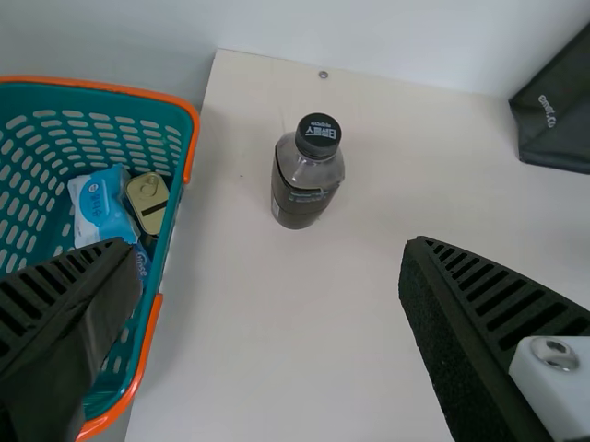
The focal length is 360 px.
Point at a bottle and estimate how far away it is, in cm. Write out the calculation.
Pixel: (308, 175)
Edge pixels: (271, 171), (344, 171)
Span in pixels = 344 - 271 = 73 px
Physical span ≈ 7.2 cm
Depth = focal length × physical span / span in pixels = 360 × 7.2 / 73 = 35.5 cm
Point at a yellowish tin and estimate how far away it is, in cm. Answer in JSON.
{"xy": [148, 202], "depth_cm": 53.4}
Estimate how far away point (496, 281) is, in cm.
8.9
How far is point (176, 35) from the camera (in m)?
0.534
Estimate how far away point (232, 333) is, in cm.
39.2
